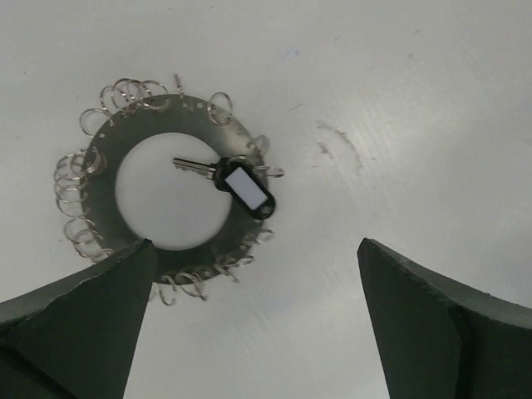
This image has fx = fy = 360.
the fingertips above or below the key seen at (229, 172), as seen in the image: below
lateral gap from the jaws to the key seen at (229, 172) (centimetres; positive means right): -2
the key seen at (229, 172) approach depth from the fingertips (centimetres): 10
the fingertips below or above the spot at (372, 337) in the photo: above
